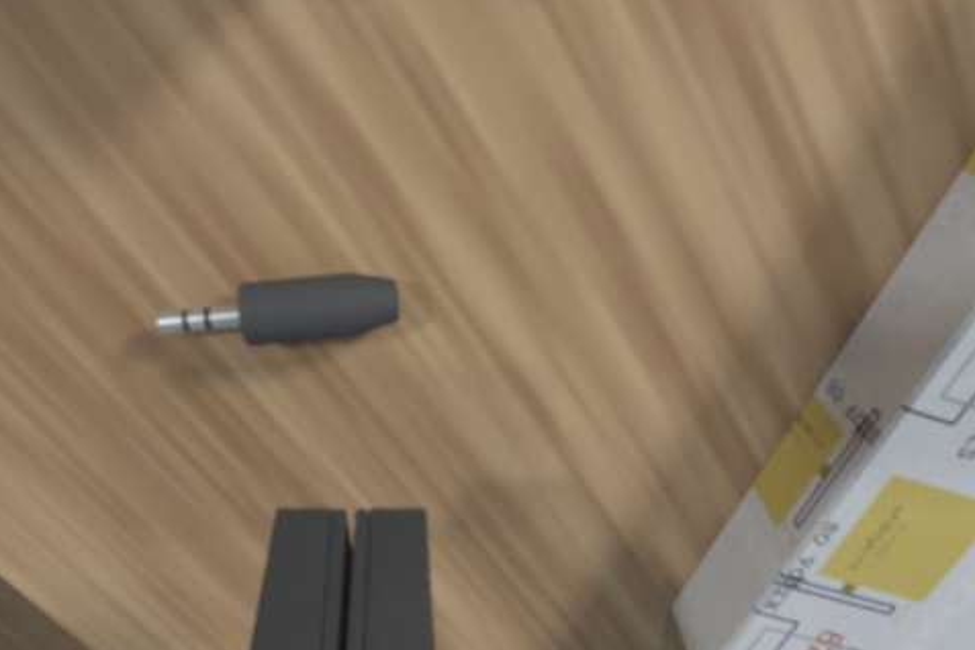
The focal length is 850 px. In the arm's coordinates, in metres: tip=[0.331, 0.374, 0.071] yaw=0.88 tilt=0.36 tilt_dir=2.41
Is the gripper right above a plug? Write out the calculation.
Plug: pixel (297, 309)
Where the gripper would land: (367, 414)
Gap right in the picture ≈ -0.009 m
Gap up in the picture ≈ 0.025 m
Picture right, in the arm's axes = (cos(yaw), sin(yaw)) = (cos(0.88), sin(0.88)) = (0.637, 0.771)
Picture up, in the arm's axes = (-sin(yaw), cos(yaw)) = (-0.771, 0.637)
Move = gap right × picture right + gap up × picture up = -0.009 × (0.637, 0.771) + 0.025 × (-0.771, 0.637) = (-0.025, 0.009) m
New position = tip + move = (0.331, 0.374) + (-0.025, 0.009) = (0.306, 0.383) m
Distance to move = √((-0.025)² + 0.009²) = 0.027 m
Lined up (within 0.02 m)? 0.027 ≥ 0.02, so no
